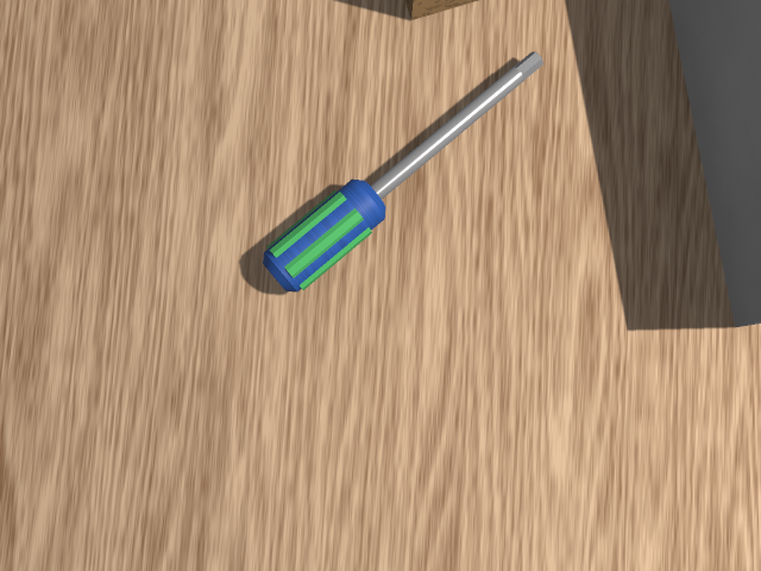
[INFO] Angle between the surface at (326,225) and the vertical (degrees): 82
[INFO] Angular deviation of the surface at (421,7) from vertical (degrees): 0
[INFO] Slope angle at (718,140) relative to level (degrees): 90
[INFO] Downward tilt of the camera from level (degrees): 83
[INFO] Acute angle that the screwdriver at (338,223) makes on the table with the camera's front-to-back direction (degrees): 50
